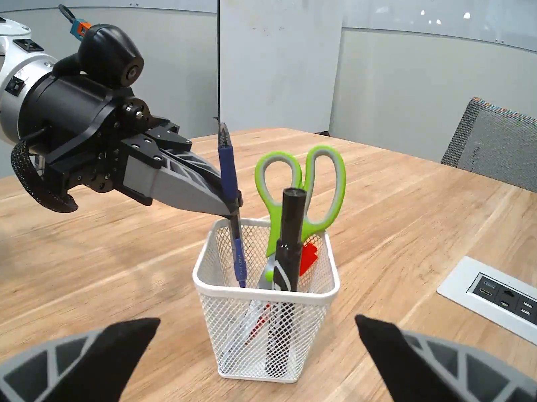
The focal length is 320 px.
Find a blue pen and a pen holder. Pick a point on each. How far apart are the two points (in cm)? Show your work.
Blue pen: pixel (226, 151), depth ≈ 21.9 cm
Pen holder: pixel (261, 331), depth ≈ 22.4 cm
Gap in the image plane ≈ 12.6 cm
Depth gap = 22.4 - 21.9 = 0.5 cm
Straight-line distance = √(gap in the image plane² + depth gap²) = √(12.6² + 0.5²) = 12.6 cm
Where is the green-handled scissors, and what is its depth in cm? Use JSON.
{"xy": [321, 151], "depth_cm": 26.7}
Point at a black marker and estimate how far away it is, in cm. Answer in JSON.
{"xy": [288, 248], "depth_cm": 21.1}
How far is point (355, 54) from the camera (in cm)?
262.3
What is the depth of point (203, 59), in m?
2.112
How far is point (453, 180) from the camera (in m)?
0.740
